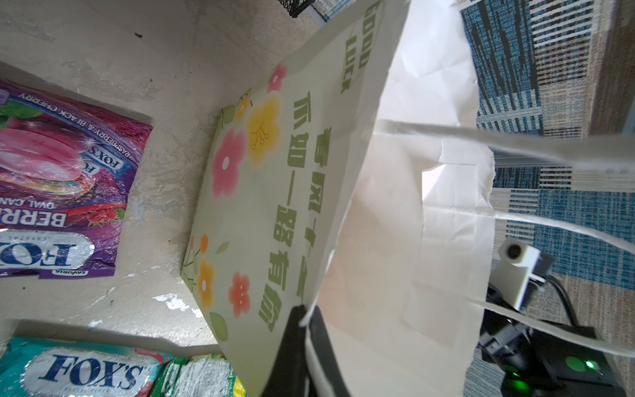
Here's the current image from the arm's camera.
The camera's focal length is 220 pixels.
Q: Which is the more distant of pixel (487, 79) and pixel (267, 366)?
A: Pixel (487, 79)
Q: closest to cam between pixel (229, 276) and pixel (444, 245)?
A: Pixel (229, 276)
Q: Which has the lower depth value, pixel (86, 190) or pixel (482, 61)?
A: Pixel (86, 190)
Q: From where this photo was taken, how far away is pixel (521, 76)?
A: 17.7 inches
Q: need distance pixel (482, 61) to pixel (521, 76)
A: 3.6 inches
